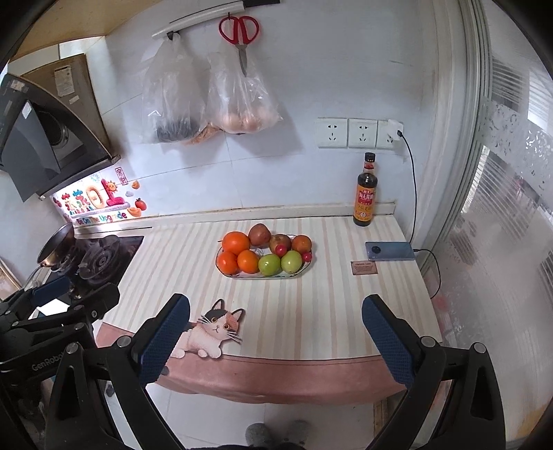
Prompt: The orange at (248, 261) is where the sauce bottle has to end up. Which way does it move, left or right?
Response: left

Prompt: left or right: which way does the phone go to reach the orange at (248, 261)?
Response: left

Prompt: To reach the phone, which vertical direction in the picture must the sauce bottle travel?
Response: down

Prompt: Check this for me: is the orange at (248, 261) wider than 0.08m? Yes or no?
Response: no

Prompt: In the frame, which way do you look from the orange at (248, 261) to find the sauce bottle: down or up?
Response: up

